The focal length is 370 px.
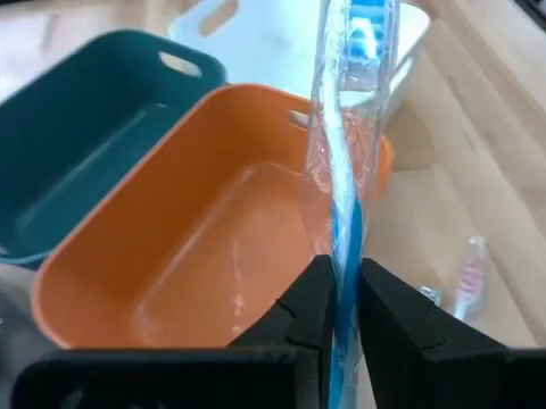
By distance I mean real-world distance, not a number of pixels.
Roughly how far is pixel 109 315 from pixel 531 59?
1.475 feet

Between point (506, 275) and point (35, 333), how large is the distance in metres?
0.34

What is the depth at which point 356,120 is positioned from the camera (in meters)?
0.11

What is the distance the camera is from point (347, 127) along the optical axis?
0.375ft

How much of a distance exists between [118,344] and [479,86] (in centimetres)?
38.0

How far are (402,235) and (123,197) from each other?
0.20 metres

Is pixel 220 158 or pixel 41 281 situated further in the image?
pixel 220 158

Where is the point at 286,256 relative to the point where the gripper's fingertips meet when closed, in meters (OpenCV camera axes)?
(-0.011, 0.019, 0.172)

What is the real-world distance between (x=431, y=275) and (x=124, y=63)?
1.055 feet

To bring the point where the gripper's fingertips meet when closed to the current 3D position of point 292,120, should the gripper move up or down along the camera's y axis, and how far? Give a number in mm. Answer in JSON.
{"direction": "up", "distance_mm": 83}

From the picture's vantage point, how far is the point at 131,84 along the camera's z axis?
0.37 m

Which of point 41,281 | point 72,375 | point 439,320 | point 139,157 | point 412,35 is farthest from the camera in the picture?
point 139,157

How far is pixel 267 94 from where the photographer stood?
0.888 ft

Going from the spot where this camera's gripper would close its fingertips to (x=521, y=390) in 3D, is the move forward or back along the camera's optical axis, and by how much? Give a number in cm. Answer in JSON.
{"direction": "back", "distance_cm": 7.4}

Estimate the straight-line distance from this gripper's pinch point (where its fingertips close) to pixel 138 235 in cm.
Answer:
18.8

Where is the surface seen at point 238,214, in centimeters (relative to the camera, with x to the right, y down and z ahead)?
(-2.7, 0.8, 30.5)

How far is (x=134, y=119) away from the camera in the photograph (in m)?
0.38

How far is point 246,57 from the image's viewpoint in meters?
0.40

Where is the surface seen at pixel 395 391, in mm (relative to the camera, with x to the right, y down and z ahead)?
(24, 36, 69)

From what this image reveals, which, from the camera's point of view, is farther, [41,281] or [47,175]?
[47,175]

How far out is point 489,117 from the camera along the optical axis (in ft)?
1.06

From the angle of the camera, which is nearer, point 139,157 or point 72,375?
point 72,375

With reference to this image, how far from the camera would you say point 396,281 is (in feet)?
0.28

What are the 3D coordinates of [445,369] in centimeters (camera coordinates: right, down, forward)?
(2.4, 2.3, 4.8)

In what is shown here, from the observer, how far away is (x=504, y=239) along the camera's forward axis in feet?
0.85

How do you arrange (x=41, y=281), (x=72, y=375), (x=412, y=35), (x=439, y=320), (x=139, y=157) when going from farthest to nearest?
(x=139, y=157) → (x=412, y=35) → (x=41, y=281) → (x=439, y=320) → (x=72, y=375)
